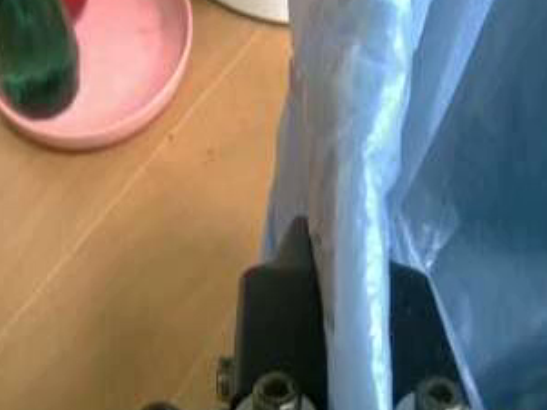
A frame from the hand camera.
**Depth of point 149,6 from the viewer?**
24.9 inches

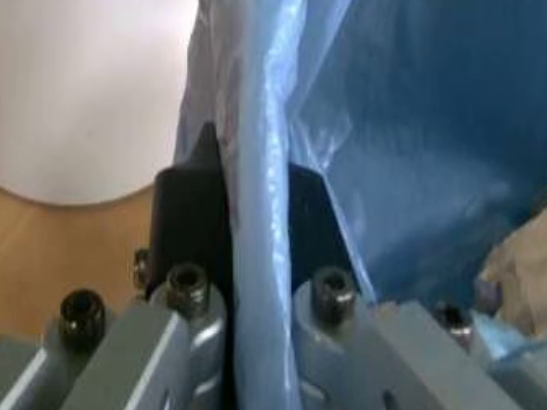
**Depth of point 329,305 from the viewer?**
3.7 inches

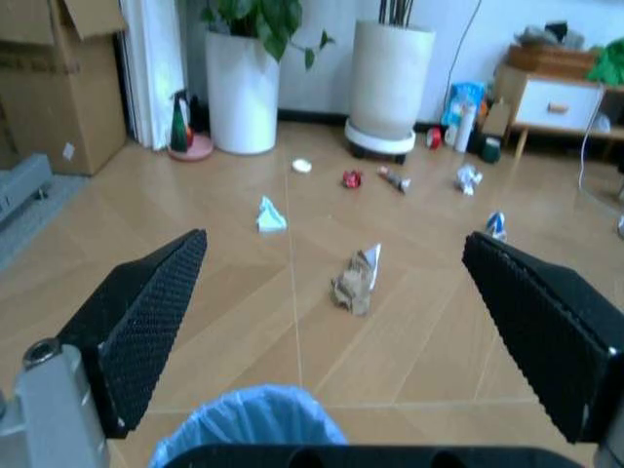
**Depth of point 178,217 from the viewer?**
44.1 inches

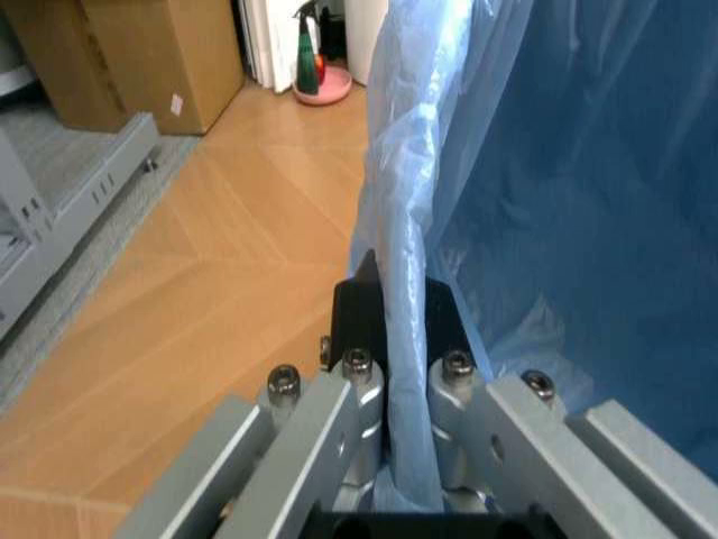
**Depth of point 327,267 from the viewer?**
29.9 inches

